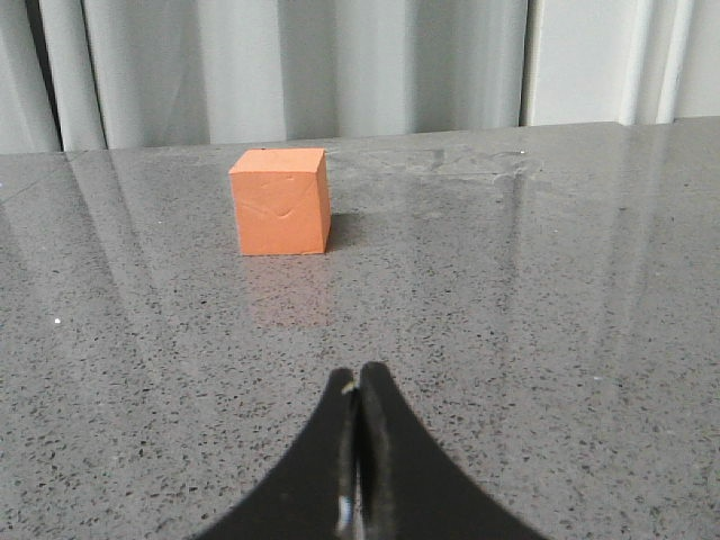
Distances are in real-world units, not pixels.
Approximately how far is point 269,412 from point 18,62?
623 millimetres

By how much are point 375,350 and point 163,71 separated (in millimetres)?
545

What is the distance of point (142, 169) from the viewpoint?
61.9 centimetres

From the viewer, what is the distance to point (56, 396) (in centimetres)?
26.2

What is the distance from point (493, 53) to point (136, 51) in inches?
16.97

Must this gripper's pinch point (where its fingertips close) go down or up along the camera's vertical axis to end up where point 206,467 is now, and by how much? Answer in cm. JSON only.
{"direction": "down", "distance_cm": 5.0}

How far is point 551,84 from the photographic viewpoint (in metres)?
0.688

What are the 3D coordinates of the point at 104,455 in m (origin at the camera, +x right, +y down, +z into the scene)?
(-0.102, 0.080, 0.226)

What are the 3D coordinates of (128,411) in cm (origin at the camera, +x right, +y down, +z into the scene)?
(-10.2, 6.9, 25.0)

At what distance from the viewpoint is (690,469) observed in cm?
20.4

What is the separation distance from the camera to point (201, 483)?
0.210 metres

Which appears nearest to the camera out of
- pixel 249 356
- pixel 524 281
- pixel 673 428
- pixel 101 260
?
pixel 673 428

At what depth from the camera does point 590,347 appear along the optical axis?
0.909 ft

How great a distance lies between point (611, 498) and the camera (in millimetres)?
195

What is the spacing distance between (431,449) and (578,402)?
18.4cm

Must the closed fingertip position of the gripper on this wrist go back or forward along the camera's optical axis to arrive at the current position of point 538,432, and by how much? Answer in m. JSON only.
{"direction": "forward", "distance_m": 0.109}

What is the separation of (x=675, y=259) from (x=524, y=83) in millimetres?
409

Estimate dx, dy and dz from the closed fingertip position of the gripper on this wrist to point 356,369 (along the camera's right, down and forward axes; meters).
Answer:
(-0.003, 0.023, 0.152)

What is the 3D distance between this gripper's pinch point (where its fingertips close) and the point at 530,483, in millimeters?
117

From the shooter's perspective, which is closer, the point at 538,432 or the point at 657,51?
the point at 538,432

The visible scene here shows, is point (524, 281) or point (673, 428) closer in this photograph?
point (673, 428)

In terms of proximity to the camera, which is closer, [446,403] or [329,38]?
[446,403]

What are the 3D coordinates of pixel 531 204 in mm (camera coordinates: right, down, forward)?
(146, -44, 462)

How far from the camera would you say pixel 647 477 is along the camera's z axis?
0.202 meters

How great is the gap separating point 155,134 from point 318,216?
1.409 ft

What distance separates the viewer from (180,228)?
0.450 meters

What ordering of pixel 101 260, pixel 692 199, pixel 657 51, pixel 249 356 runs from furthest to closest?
pixel 657 51
pixel 692 199
pixel 101 260
pixel 249 356
